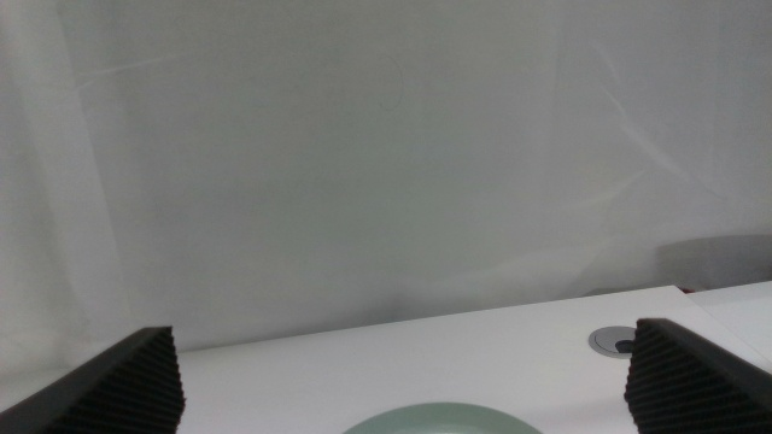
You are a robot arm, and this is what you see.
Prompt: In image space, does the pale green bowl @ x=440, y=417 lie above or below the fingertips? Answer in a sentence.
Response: The pale green bowl @ x=440, y=417 appears below the fingertips in the photo.

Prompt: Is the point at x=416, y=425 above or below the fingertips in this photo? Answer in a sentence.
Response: The point at x=416, y=425 appears below the fingertips in the photo.

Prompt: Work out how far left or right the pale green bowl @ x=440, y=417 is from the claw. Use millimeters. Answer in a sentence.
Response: The lateral move that lines the hand up with the pale green bowl @ x=440, y=417 is 34 millimeters to the right.

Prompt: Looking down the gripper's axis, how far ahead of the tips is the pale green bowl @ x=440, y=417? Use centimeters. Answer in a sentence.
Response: In the gripper's forward direction, the gap from the tips to the pale green bowl @ x=440, y=417 measures 24.2 centimeters.

